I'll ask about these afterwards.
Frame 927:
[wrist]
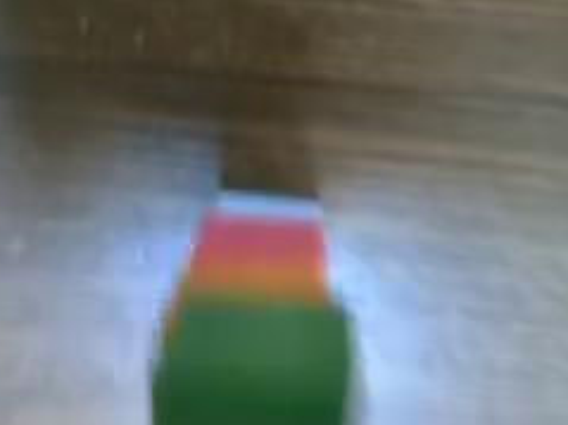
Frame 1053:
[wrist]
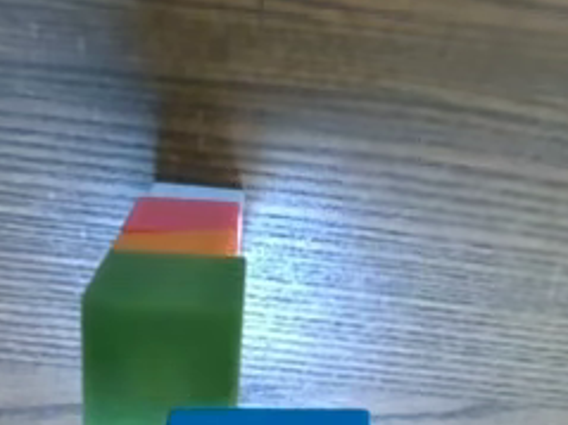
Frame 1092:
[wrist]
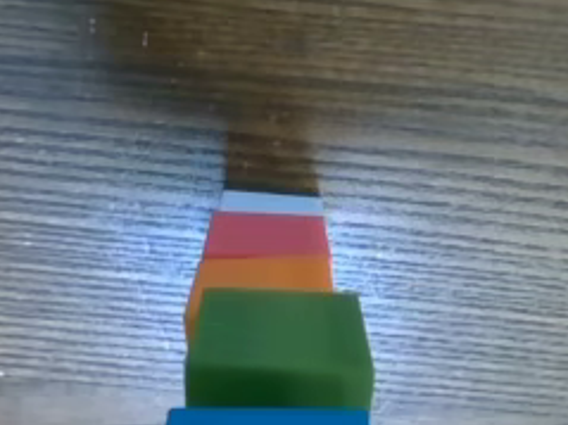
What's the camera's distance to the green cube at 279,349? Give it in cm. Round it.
Depth: 11 centimeters.
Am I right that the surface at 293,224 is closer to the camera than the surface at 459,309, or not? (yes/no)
yes
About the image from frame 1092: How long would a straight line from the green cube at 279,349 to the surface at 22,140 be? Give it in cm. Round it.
12 centimeters or so.
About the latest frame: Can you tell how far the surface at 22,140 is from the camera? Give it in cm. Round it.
Roughly 20 centimeters.
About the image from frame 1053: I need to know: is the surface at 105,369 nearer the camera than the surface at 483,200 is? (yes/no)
yes
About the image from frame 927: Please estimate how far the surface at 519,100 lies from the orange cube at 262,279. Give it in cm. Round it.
approx 9 centimeters
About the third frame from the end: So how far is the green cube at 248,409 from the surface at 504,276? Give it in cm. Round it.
Roughly 11 centimeters in a straight line.
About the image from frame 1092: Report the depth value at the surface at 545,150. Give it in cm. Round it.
It's about 20 centimeters away.
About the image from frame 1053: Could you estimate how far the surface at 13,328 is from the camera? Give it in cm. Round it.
Close to 23 centimeters.
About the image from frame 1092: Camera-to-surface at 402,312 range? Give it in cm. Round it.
It's 22 centimeters away.
